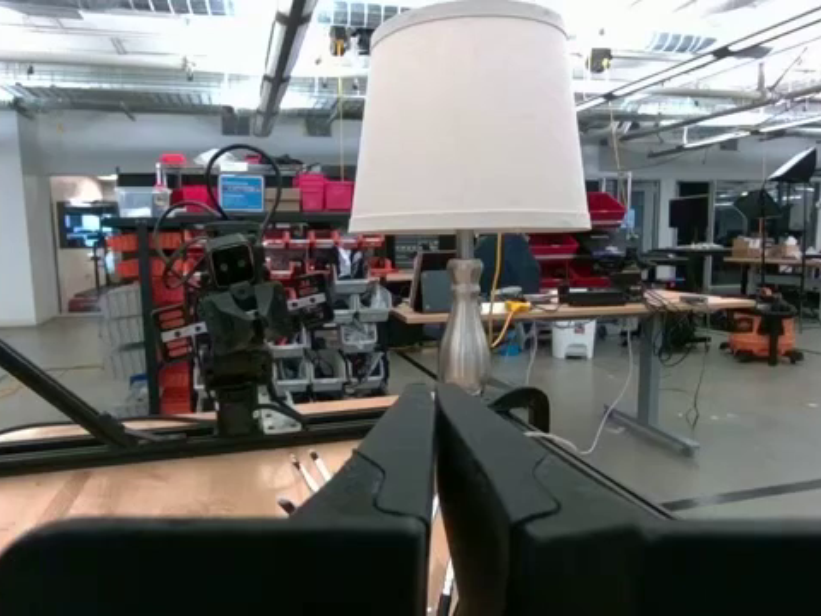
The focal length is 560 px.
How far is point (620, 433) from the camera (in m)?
2.967
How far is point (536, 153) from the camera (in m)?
0.497
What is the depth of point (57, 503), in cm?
57.8
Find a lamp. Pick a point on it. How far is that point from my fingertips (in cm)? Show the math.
Where the fingertips would meet: at (428, 405), depth ≈ 10.9 cm
Lamp: at (471, 168), depth ≈ 49.3 cm
Forward = object depth - fingertip depth = 49.3 - 10.9 = 38.4 cm
Right of the fingertips ≈ 7.6 cm
Down from the fingertips ≈ -14.5 cm
Distance = sqrt(forward^2 + right^2 + down^2) = sqrt(38.4^2 + 7.6^2 + (-14.5)^2) = 41.7 cm
